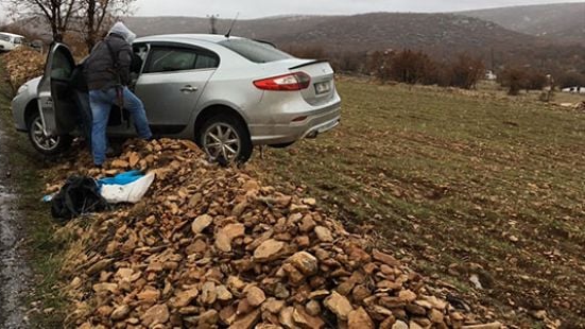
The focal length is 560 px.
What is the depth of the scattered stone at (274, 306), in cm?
348.6
